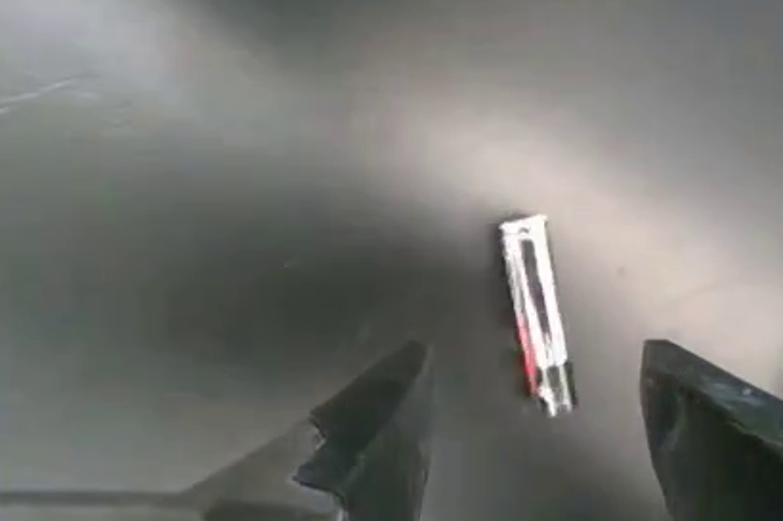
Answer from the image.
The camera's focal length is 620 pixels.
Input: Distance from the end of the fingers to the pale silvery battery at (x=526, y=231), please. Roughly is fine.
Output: Approx. 0.03 metres.
